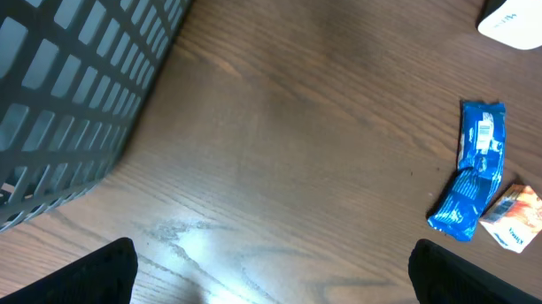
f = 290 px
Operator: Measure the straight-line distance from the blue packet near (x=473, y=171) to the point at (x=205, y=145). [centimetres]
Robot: Roughly 35.0 centimetres
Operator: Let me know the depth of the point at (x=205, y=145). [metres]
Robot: Roughly 0.360 metres
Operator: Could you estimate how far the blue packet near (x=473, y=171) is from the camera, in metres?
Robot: Roughly 0.375 metres
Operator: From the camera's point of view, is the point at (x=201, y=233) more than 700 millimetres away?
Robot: Nope
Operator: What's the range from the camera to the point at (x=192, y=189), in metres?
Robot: Roughly 0.358 metres
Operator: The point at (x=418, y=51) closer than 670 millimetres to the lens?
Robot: Yep
